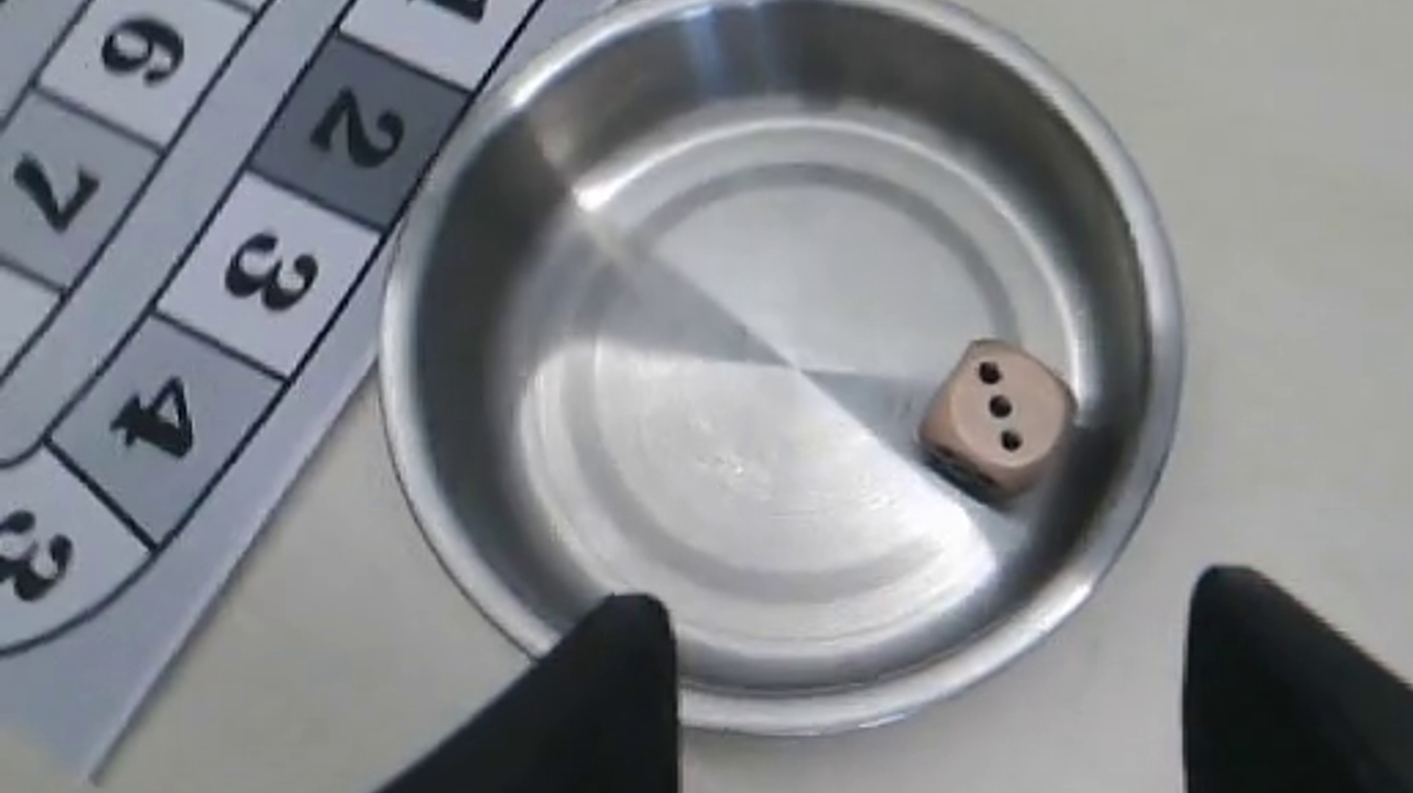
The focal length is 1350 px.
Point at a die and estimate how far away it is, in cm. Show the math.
Pixel: (997, 426)
Edge pixels: (958, 481), (1039, 364)
Apparent size = √((1039 - 958)² + (481 - 364)²) = 142 px
Physical size ≈ 3.5 cm
Depth = focal length × physical size / apparent size = 1350 × 3.5 / 142 = 33.3 cm
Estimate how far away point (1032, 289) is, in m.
0.35
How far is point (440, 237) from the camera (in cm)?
31.3
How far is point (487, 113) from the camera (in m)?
0.32
